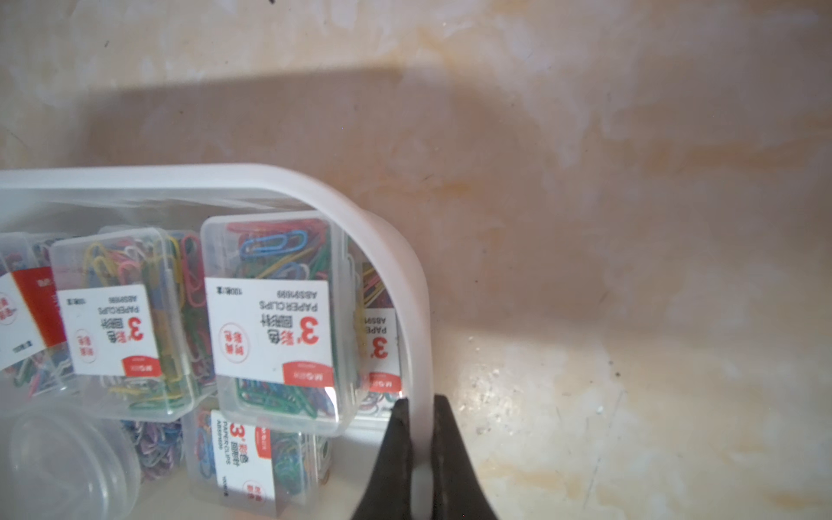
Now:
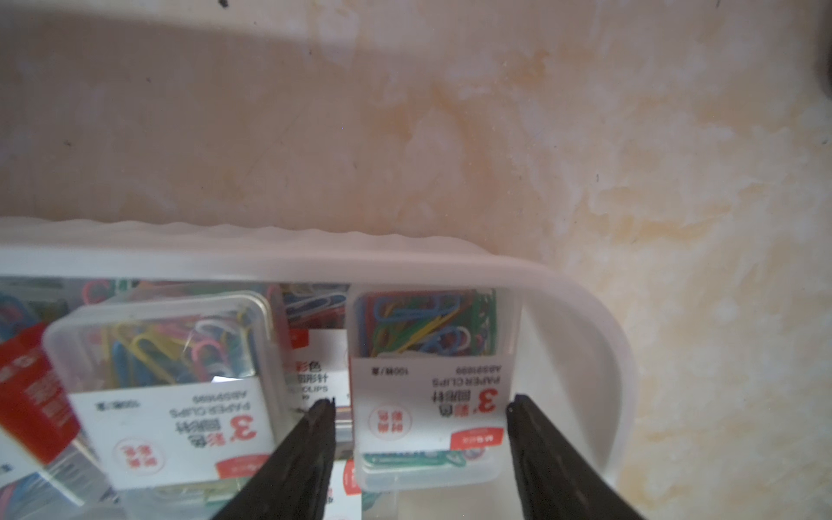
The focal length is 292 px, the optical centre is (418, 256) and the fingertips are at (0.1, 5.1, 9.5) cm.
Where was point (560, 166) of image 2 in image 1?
[558, 87]
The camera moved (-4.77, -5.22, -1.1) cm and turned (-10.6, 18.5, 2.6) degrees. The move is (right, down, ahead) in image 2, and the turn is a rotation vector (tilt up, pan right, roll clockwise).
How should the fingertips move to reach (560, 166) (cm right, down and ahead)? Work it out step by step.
Match in image 1: (558, 87)
Lens distortion: small
Corrected for the turn = (558, 87) rotated by (10.6, -18.5, -2.6) degrees = (456, 23)
Shift in y = 23 - 166 = -143 px
Pixels from centre = 23 - 256 = -233 px
Depth = (focal length * move down - pixels from centre * move ahead) / shift = (292 * (-5.22) - (-233) * (-1.1)) / (-143) = (-1524.24 - 256.3) / (-143) = -1780.54 / (-143) = 12.5 cm
Right of the camera ≈ 6.0 cm
Down from the camera ≈ -3.6 cm
Offset = (right, down, depth) - fingertips = (6.0, -3.6, 12.5) - (0.1, 5.1, 9.5) = (5.9, -8.7, 3.0) cm
Between the fingers? no
